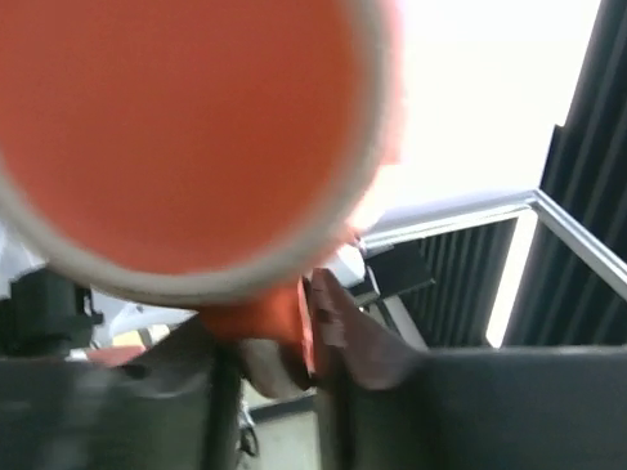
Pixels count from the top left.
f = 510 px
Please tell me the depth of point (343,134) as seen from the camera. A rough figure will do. 3 inches.
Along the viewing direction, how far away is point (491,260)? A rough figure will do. 129 inches.
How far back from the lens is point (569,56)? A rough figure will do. 32 inches.
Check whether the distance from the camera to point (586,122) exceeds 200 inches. No.
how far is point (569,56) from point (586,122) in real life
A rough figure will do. 69 inches.
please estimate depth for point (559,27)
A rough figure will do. 31 inches.
